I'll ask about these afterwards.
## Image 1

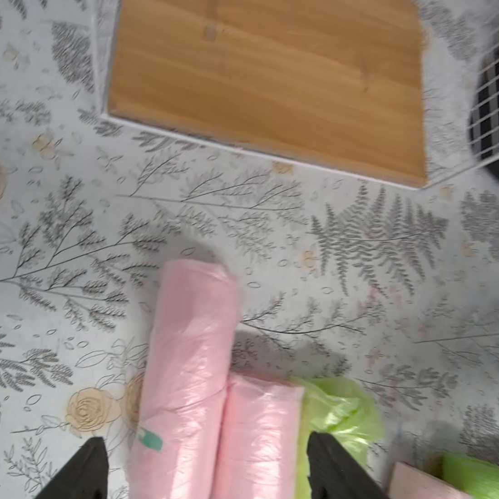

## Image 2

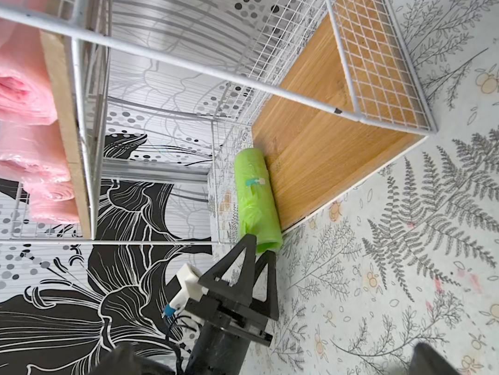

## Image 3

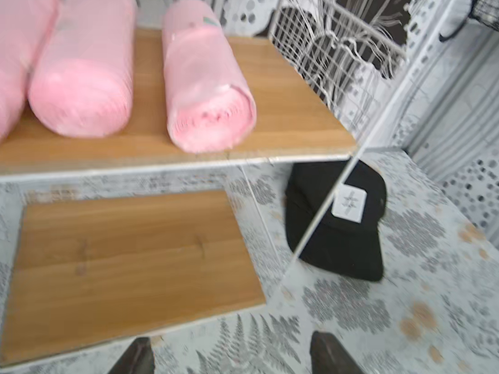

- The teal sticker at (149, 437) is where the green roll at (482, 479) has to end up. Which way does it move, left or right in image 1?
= left
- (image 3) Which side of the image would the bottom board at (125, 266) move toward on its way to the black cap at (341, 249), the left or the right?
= right
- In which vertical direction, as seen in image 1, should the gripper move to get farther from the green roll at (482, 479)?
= up
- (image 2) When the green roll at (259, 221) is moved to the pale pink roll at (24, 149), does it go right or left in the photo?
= left
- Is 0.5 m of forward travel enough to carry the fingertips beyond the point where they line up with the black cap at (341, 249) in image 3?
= yes
